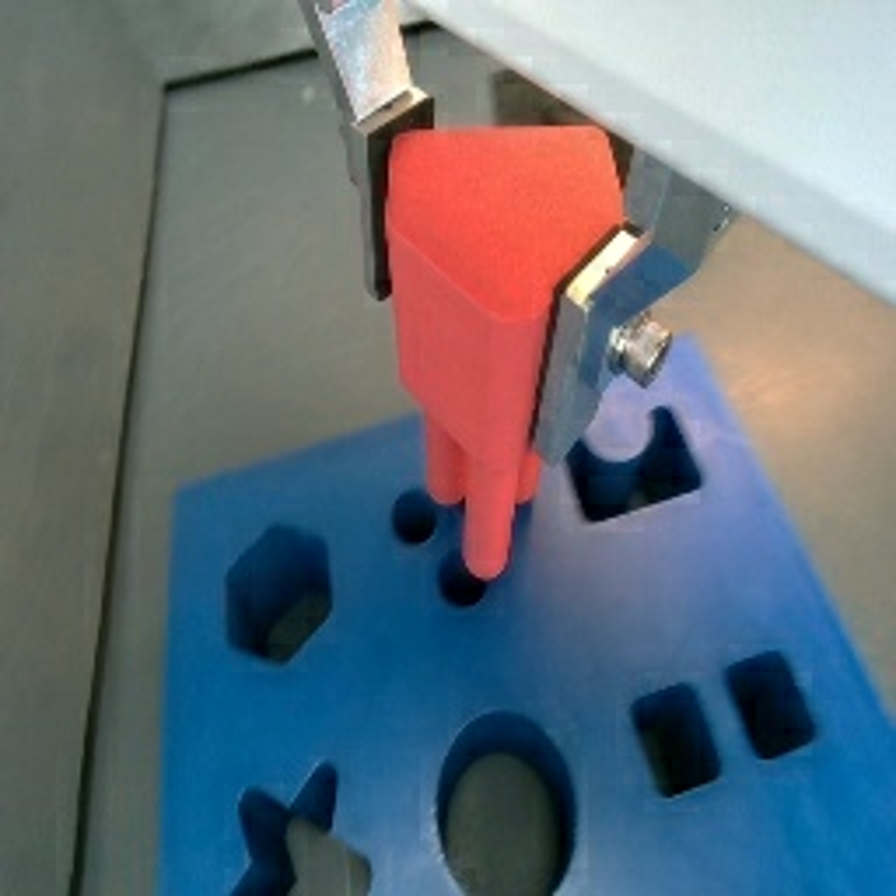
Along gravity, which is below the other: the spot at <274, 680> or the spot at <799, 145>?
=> The spot at <274, 680>
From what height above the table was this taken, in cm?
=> 23.7 cm
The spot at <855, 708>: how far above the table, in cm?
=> 5.0 cm
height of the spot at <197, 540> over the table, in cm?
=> 5.1 cm
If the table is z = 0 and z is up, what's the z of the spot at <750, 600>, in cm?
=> 5.0 cm
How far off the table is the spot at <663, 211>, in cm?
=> 17.7 cm
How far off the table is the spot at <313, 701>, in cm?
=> 5.1 cm
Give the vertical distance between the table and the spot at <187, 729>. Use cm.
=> 5.0 cm
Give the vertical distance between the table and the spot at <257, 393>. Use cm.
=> 0.0 cm
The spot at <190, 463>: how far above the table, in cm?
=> 0.0 cm
